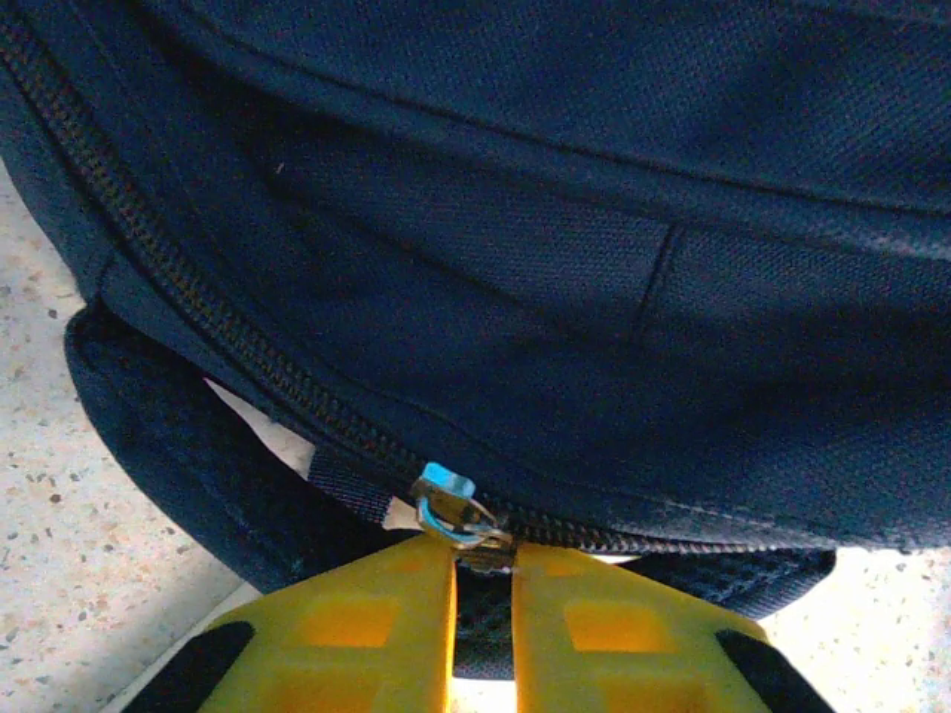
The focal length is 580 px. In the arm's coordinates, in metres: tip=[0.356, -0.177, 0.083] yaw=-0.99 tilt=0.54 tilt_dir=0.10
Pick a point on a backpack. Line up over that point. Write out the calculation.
Backpack: pixel (605, 260)
Where the gripper would land: (483, 568)
Gap right in the image ~ 0.015 m
Gap up in the image ~ 0.049 m
Image right, in the arm's axes = (cos(yaw), sin(yaw)) = (cos(-0.99), sin(-0.99)) = (0.549, -0.836)
Image up, in the arm's axes = (-sin(yaw), cos(yaw)) = (0.836, 0.549)
Move = gap right * image right + gap up * image up = 0.015 * (0.549, -0.836) + 0.049 * (0.836, 0.549) = (0.049, 0.014) m
Target = tip + move = (0.356, -0.177) + (0.049, 0.014) = (0.405, -0.163) m
Distance to move = sqrt(0.049**2 + 0.014**2) = 0.051 m
Lined up already (within 0.02 m)? 0.051 >= 0.02, so no
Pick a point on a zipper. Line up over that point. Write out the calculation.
Zipper: pixel (54, 97)
Where the gripper would land: (483, 568)
Gap right in the image ~ -0.060 m
Gap up in the image ~ 0.069 m
Image right, in the arm's axes = (cos(yaw), sin(yaw)) = (cos(-0.99), sin(-0.99)) = (0.549, -0.836)
Image up, in the arm's axes = (-sin(yaw), cos(yaw)) = (0.836, 0.549)
Move = gap right * image right + gap up * image up = -0.060 * (0.549, -0.836) + 0.069 * (0.836, 0.549) = (0.025, 0.088) m
Target = tip + move = (0.356, -0.177) + (0.025, 0.088) = (0.381, -0.089) m
Distance to move = sqrt(0.025**2 + 0.088**2) = 0.091 m
Lined up already (within 0.02 m)? 0.091 >= 0.02, so no
